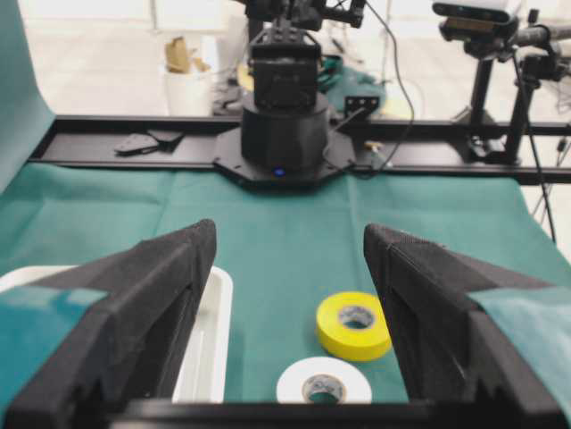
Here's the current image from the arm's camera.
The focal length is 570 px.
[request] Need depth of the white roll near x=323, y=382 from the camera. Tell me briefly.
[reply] The range from the camera to the white roll near x=323, y=382 is 47.5 cm.
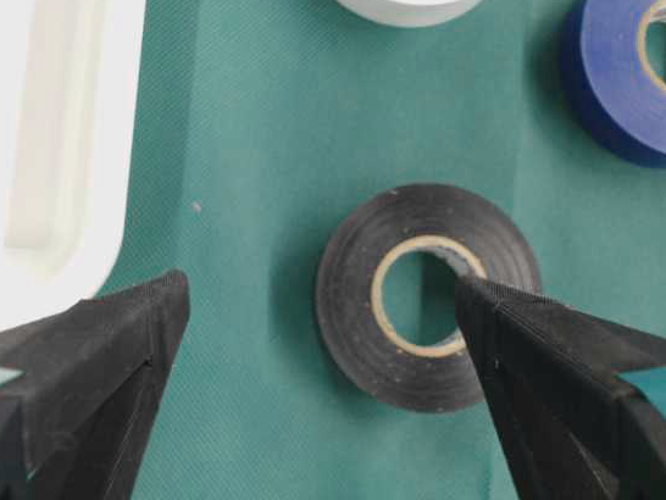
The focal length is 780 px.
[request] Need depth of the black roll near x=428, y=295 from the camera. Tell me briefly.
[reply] The range from the camera to the black roll near x=428, y=295 is 25.5 cm.
